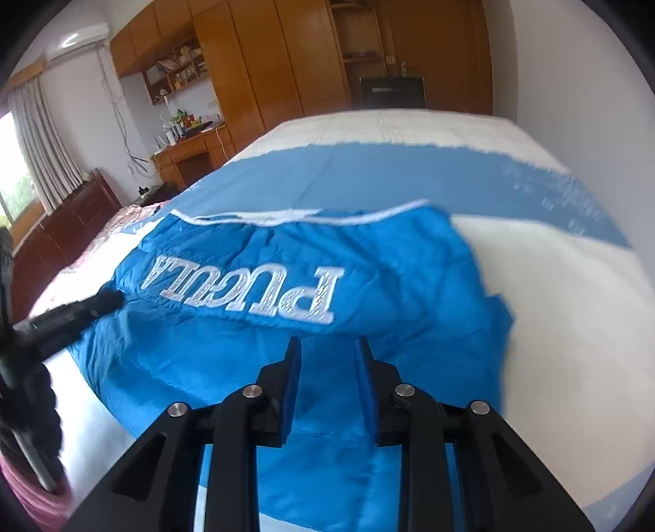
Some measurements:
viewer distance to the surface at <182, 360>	0.154 m.
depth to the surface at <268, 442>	0.062 m.
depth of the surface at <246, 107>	1.602 m.
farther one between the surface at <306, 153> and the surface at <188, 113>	The surface at <188, 113>.
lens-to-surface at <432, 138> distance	0.493 m.
